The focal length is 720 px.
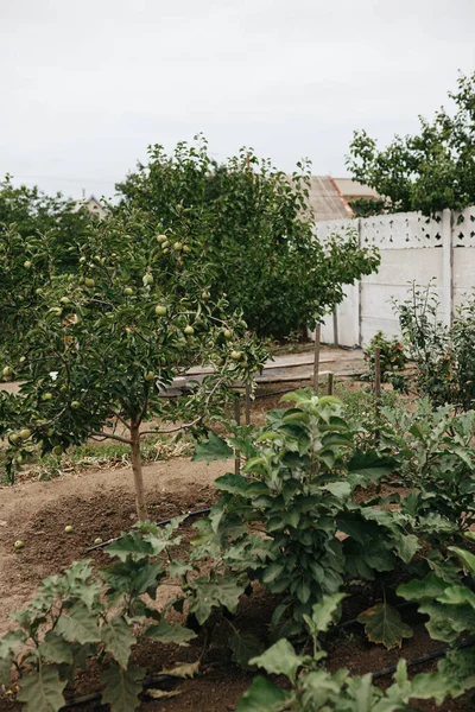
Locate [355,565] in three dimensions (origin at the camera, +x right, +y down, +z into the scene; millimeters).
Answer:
(530, 941, 3230)

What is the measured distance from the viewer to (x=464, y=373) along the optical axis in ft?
19.1

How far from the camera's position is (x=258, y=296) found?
8.39m

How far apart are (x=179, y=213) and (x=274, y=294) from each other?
14.0 ft

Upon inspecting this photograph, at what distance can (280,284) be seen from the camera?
27.7 ft

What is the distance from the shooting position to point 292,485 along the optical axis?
3.00 meters

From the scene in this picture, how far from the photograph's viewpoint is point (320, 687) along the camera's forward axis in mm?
2283

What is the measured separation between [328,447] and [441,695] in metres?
1.10

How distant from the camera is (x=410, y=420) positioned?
3.99 meters

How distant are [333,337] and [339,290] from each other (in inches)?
181

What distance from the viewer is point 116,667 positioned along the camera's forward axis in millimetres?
2857

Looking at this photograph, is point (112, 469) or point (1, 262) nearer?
point (1, 262)

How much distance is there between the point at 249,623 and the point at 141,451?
3.51 metres

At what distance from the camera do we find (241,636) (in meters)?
3.10

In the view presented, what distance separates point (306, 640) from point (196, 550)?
0.60 metres

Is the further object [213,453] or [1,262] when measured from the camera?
[1,262]

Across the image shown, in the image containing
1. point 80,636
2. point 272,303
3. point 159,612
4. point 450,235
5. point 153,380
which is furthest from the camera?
point 450,235

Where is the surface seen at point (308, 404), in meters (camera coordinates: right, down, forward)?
(0.30, 0.21, 3.08)

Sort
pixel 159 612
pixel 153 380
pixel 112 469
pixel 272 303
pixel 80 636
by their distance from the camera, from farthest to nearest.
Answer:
pixel 272 303 > pixel 112 469 > pixel 153 380 > pixel 159 612 > pixel 80 636

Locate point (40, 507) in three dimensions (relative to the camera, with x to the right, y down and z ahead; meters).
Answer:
(-1.47, 1.13, 5.37)

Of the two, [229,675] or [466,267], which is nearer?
[229,675]

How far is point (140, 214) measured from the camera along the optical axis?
485cm

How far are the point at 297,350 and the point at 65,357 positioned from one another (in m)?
9.54
